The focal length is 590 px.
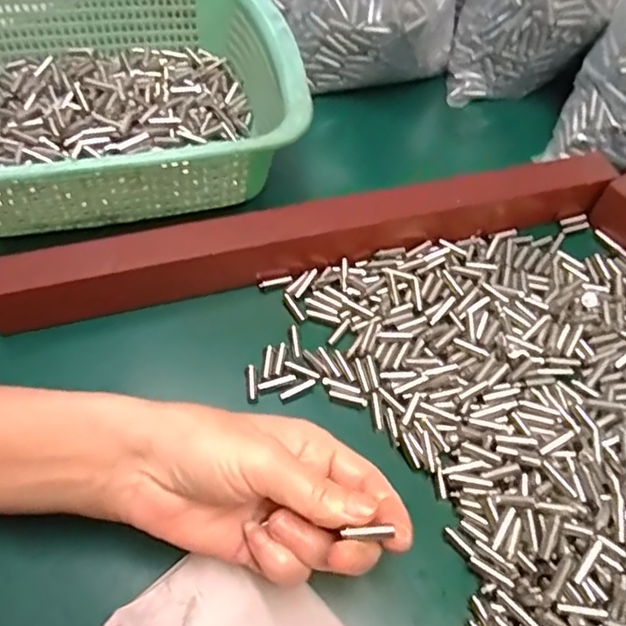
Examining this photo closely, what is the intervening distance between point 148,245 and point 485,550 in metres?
0.234

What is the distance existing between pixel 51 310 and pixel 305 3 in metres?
0.296

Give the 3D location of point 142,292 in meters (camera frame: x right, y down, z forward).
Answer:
(-0.100, -0.012, 0.342)

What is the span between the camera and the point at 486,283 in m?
0.373

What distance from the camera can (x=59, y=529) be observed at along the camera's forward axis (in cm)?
27.3

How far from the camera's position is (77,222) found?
360 millimetres

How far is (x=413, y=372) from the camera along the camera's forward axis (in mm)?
333

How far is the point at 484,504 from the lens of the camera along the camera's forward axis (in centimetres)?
28.9

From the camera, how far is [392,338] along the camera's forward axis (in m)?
0.344

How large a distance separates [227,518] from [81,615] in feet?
0.261

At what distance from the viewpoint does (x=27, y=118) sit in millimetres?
381

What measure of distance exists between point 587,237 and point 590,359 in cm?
11.0

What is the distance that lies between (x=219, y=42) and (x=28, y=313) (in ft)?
0.932

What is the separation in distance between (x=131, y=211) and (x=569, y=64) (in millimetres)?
362

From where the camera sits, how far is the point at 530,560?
0.908 ft

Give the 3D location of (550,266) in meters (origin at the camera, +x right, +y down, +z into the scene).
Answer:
(0.156, -0.030, 0.388)

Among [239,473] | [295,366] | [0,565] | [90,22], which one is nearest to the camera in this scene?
[239,473]

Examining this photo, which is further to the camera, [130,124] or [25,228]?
[130,124]

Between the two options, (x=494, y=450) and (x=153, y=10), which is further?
(x=153, y=10)

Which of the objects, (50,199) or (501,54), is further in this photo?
(501,54)

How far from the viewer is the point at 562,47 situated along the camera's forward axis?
446 millimetres

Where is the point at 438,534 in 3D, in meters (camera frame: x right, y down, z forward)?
(0.061, 0.109, 0.291)

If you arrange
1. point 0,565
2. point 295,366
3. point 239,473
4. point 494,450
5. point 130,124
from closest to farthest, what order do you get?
point 239,473, point 0,565, point 494,450, point 295,366, point 130,124
